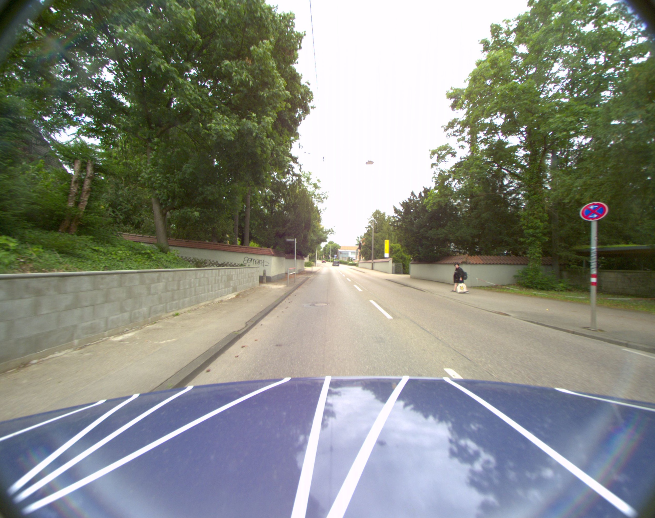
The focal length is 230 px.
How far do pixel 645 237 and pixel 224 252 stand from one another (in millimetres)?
18823

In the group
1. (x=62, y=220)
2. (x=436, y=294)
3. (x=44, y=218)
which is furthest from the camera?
(x=436, y=294)

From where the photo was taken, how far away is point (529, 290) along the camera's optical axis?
13096mm

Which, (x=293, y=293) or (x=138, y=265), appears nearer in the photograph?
(x=138, y=265)

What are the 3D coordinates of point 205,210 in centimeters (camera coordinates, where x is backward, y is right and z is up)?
(-1146, -617, 255)

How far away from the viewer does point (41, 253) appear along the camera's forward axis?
509cm

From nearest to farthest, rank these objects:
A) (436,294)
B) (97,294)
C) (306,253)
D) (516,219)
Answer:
(97,294)
(436,294)
(516,219)
(306,253)

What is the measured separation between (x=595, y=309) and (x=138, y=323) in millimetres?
13775

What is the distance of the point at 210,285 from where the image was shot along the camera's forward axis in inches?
307

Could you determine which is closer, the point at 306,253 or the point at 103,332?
the point at 103,332

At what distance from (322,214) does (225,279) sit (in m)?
20.8

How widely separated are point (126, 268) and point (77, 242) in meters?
1.43

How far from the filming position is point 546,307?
341 inches

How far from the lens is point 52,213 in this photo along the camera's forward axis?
5.77 meters

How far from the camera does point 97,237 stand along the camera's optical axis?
7.25m

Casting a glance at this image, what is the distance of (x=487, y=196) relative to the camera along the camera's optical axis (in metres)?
16.6

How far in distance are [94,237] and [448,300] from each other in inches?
540

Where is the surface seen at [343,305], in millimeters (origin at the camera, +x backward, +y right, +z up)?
(-8705, 553, -1665)

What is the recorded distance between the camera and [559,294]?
38.5ft

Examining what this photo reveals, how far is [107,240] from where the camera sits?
7015mm

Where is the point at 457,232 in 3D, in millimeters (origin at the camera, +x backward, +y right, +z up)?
(-15301, 8572, 1911)

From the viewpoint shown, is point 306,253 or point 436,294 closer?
point 436,294

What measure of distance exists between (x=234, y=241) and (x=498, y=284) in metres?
19.1
